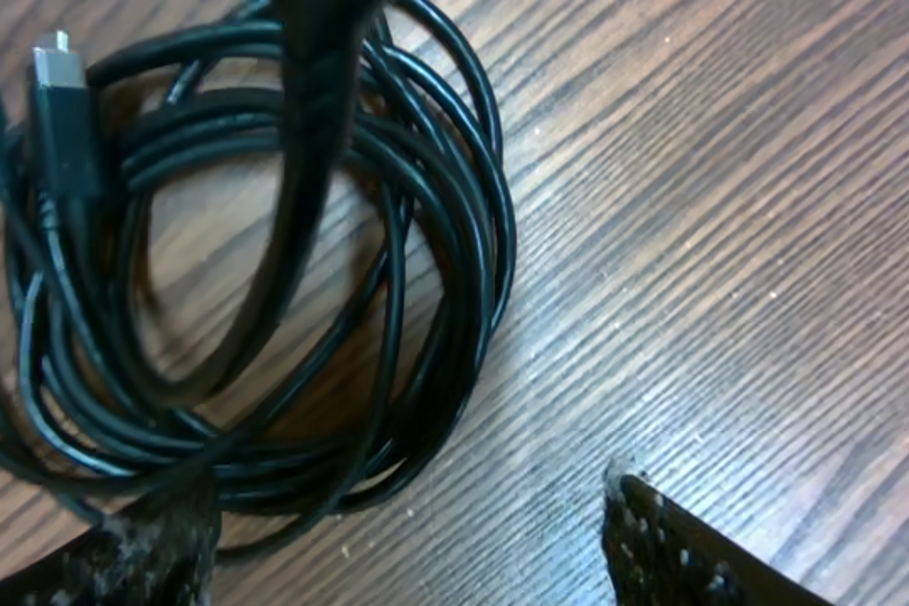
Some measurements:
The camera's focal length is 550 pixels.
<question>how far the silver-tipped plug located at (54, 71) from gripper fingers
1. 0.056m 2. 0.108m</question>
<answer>2. 0.108m</answer>
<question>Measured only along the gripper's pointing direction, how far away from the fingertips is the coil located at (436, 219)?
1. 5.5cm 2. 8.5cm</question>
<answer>1. 5.5cm</answer>
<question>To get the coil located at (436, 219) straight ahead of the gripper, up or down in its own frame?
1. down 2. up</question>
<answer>2. up</answer>
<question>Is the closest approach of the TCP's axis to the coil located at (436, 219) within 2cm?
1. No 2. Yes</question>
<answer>1. No</answer>
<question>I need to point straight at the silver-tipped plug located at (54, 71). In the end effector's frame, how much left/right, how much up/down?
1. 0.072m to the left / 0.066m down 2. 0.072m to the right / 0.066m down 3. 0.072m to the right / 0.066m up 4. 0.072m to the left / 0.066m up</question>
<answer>4. 0.072m to the left / 0.066m up</answer>
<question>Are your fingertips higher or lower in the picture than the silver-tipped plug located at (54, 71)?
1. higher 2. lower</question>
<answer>2. lower</answer>
